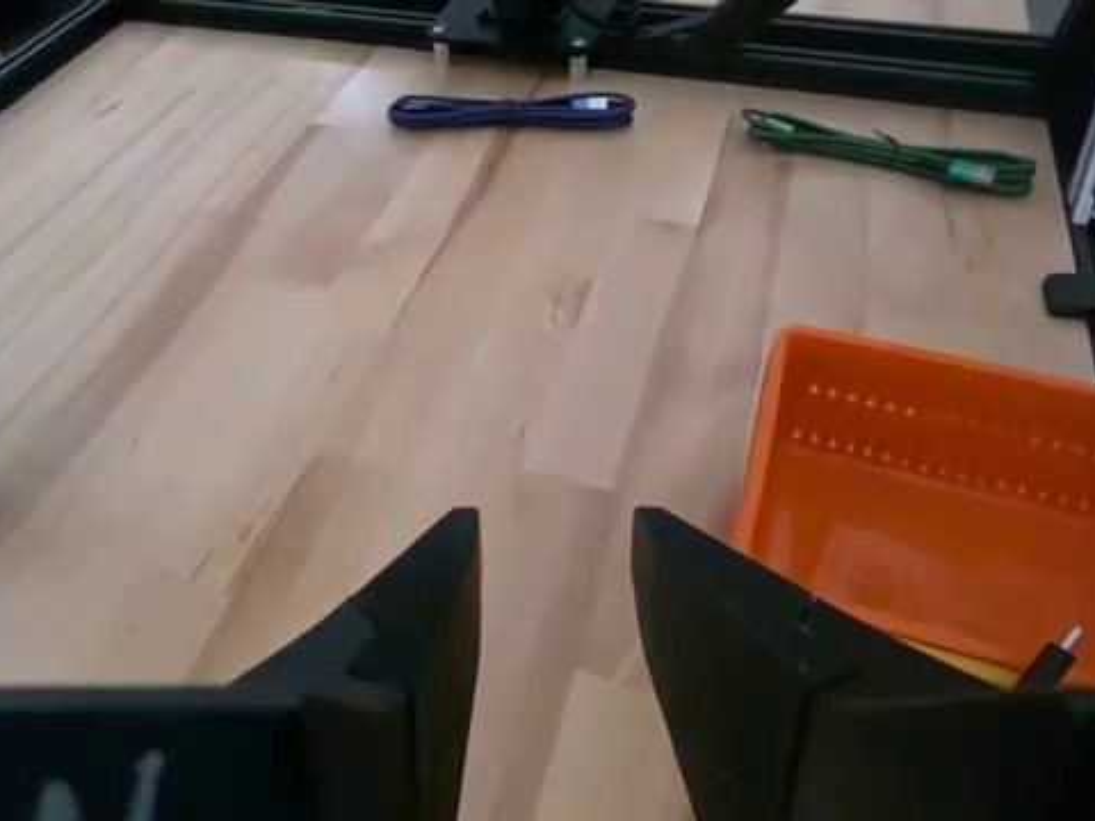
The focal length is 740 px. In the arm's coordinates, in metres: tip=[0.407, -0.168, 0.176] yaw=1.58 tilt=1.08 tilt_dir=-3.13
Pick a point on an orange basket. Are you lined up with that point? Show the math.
Orange basket: at (982, 502)
Going straight down, the gripper lands: below the image
Offset right in the image ≈ 0.186 m
Offset up in the image ≈ 0.114 m
Image right, in the arm's axes = (cos(yaw), sin(yaw)) = (cos(1.58), sin(1.58)) = (-0.009, 1.000)
Image up, in the arm's axes = (-sin(yaw), cos(yaw)) = (-1.000, -0.009)
Move = offset right × image right + offset up × image up = 0.186 × (-0.009, 1.000) + 0.114 × (-1.000, -0.009) = (-0.116, 0.185) m
New position = tip + move = (0.407, -0.168) + (-0.116, 0.185) = (0.291, 0.017) m
Length of the move = √((-0.116)² + 0.185²) = 0.218 m
Lined up (within 0.02 m)? 0.218 ≥ 0.02, so no
